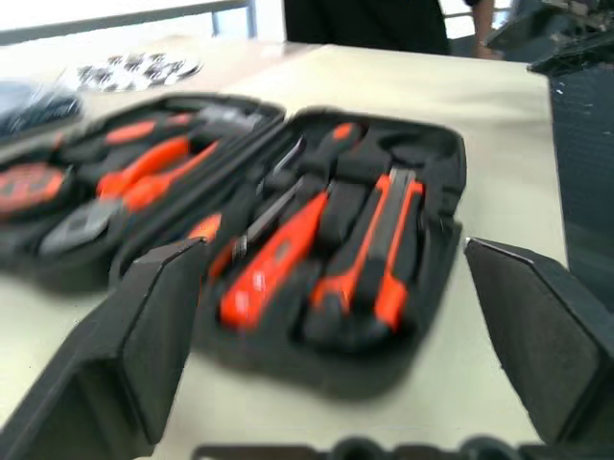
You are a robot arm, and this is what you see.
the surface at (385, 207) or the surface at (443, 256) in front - The surface at (443, 256).
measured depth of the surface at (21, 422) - 50 mm.
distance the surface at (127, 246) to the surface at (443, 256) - 150 mm.
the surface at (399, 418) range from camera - 134 mm.
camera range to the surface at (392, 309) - 155 mm.
